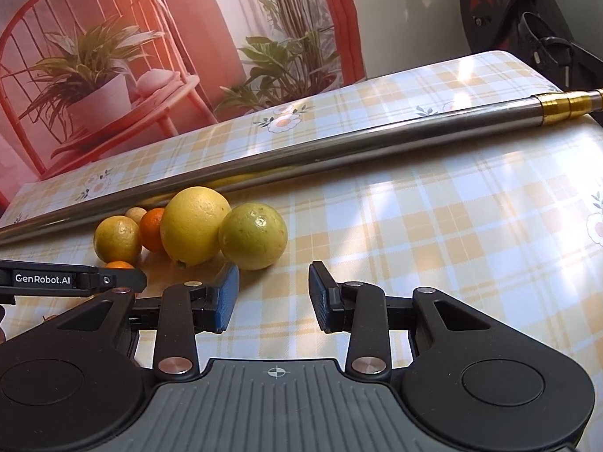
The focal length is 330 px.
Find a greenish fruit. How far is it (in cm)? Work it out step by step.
Position in the image: (253, 237)
Endpoints: (219, 243), (287, 228)
Apparent size = √((287 − 219)² + (243 − 228)²) = 70 px
Physical size ≈ 4.7 cm
Distance from the camera = focal length × physical size / apparent size = 330 × 4.7 / 70 = 22.2 cm
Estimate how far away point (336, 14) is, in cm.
78.4
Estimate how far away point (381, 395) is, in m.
0.049
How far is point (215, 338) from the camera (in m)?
0.205
